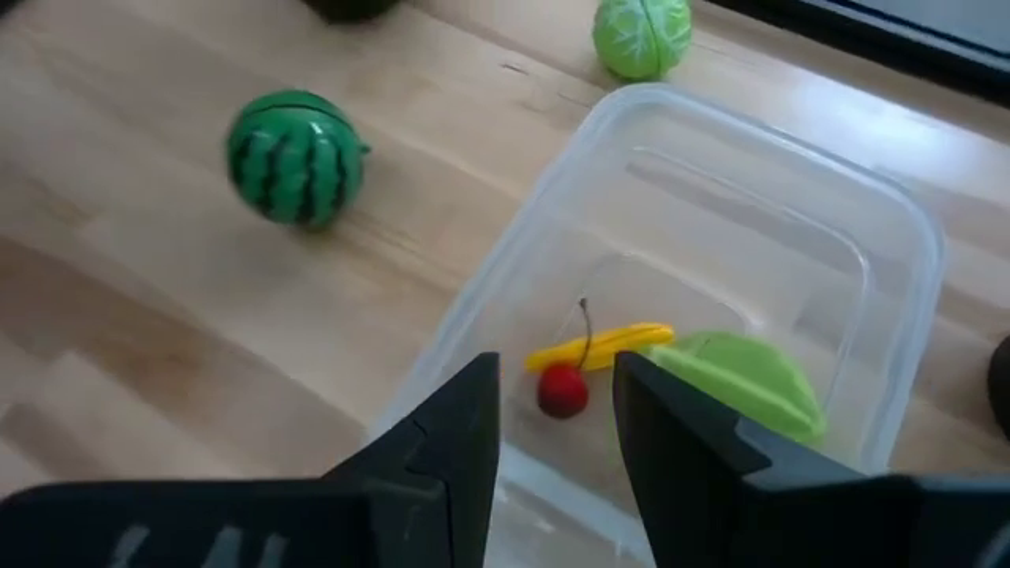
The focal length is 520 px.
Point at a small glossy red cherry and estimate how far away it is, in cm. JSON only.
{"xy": [562, 388], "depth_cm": 21.9}
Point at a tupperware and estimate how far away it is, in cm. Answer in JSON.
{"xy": [693, 300], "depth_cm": 24.3}
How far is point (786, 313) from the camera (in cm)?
23.9
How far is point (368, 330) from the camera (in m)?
0.24
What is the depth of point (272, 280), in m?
0.25
